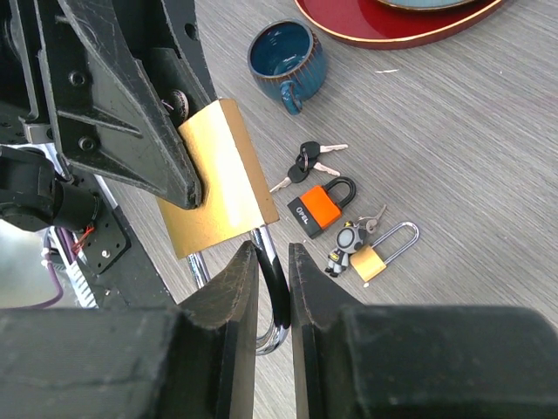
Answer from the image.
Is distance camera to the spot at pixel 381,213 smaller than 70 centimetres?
yes
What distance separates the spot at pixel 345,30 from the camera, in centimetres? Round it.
41 centimetres
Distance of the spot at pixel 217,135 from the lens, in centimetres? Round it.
13 centimetres
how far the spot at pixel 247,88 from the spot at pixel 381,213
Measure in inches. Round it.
10 inches
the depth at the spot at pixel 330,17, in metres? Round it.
0.43 metres
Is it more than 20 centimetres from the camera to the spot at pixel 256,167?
no
